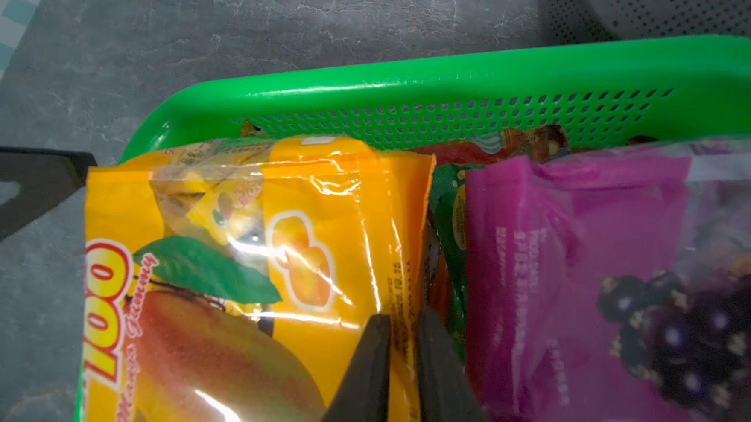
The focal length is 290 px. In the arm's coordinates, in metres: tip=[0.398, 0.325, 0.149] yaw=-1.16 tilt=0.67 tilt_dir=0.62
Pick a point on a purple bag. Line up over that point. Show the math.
Purple bag: at (644, 256)
Going straight down, the gripper lands at: (405, 337)
Offset right in the picture ≈ 0.071 m
Offset up in the picture ≈ 0.026 m
Picture right, in the arm's axes = (cos(yaw), sin(yaw)) = (cos(-1.16), sin(-1.16)) = (0.399, -0.917)
Picture up, in the arm's axes = (-sin(yaw), cos(yaw)) = (0.917, 0.399)
Move = offset right * picture right + offset up * picture up = 0.071 * (0.399, -0.917) + 0.026 * (0.917, 0.399) = (0.052, -0.055) m
New position = tip + move = (0.398, 0.325) + (0.052, -0.055) = (0.450, 0.270) m
Distance to move = sqrt(0.052^2 + (-0.055)^2) = 0.076 m
Lined up before moving (within 0.02 m)? 0.076 >= 0.02, so no
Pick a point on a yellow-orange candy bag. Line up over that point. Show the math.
Yellow-orange candy bag: at (254, 243)
Going straight down, the gripper lands at: (405, 337)
Offset right in the picture ≈ -0.055 m
Offset up in the picture ≈ 0.028 m
Picture right, in the arm's axes = (cos(yaw), sin(yaw)) = (cos(-1.16), sin(-1.16)) = (0.399, -0.917)
Picture up, in the arm's axes = (-sin(yaw), cos(yaw)) = (0.917, 0.399)
Move = offset right * picture right + offset up * picture up = -0.055 * (0.399, -0.917) + 0.028 * (0.917, 0.399) = (0.004, 0.062) m
New position = tip + move = (0.398, 0.325) + (0.004, 0.062) = (0.402, 0.387) m
Distance to move = sqrt(0.004^2 + 0.062^2) = 0.062 m
Lined up before moving (within 0.02 m)? 0.062 >= 0.02, so no
